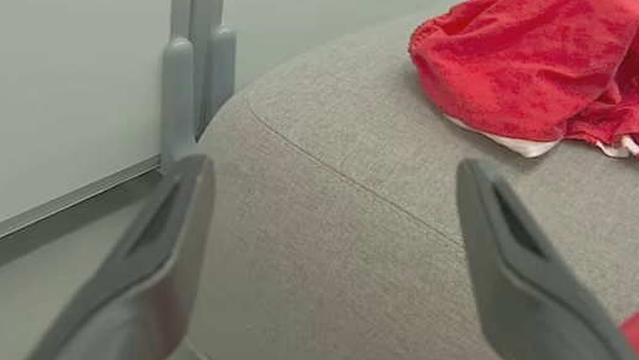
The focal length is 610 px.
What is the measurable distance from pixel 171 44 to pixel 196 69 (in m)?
0.061

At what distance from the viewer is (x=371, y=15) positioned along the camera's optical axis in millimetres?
985

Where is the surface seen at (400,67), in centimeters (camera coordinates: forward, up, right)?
(45.9, 8.5, 6.2)

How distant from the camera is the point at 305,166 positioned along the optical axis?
15.72 inches

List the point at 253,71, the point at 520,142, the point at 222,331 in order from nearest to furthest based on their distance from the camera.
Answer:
1. the point at 520,142
2. the point at 222,331
3. the point at 253,71

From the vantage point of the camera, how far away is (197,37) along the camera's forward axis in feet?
2.352

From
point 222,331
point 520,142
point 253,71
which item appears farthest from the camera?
point 253,71

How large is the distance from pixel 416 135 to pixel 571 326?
0.331 metres

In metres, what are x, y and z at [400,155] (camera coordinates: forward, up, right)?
(0.389, 0.016, 0.052)

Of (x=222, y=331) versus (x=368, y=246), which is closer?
(x=368, y=246)

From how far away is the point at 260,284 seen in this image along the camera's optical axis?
0.419 m

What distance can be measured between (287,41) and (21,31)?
0.389 meters

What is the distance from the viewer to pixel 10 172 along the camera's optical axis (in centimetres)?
60.8

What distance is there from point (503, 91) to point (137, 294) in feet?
1.108

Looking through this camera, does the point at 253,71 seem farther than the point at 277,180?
Yes

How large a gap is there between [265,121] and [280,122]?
0.038 ft

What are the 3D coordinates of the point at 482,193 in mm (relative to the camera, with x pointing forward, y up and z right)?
(96, -2, 26)

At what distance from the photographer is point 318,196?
39.0cm

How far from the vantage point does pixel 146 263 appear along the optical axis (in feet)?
0.271

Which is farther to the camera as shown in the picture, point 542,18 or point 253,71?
point 253,71

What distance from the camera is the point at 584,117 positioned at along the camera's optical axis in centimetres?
40.5

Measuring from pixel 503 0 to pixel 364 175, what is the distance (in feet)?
0.487

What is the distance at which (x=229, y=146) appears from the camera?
434mm
